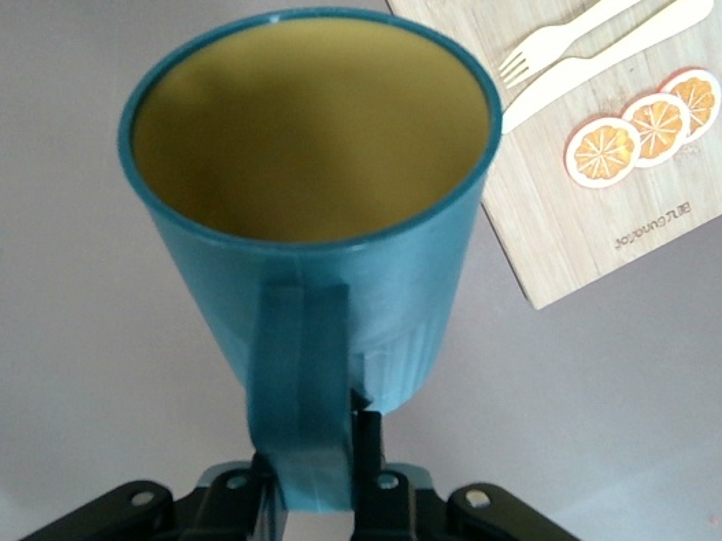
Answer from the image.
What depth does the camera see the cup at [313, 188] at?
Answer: 17.3 centimeters
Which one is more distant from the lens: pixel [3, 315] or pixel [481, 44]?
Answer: pixel [3, 315]
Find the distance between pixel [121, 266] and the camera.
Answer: 43.5 centimeters
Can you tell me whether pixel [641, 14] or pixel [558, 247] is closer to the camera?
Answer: pixel [641, 14]
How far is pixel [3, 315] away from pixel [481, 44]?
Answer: 44.0 centimeters
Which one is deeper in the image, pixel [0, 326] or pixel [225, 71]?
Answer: pixel [0, 326]
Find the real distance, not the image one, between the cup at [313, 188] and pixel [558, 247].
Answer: 34.1 centimeters
